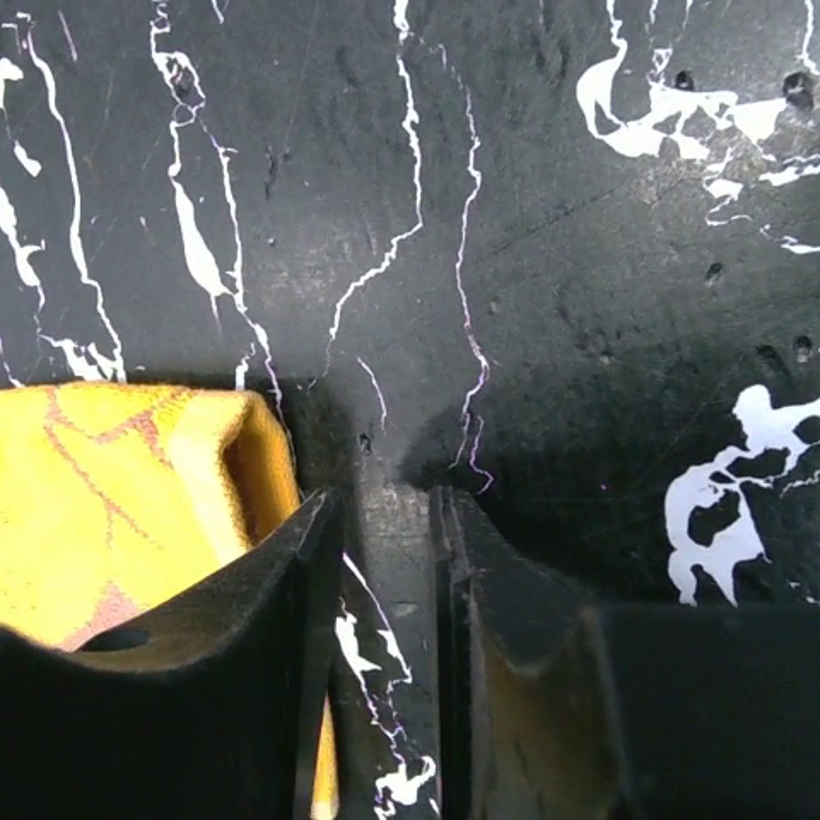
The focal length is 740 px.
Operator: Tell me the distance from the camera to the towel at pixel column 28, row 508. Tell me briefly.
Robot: 225 millimeters, roughly.
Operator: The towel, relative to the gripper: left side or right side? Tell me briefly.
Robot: Left.
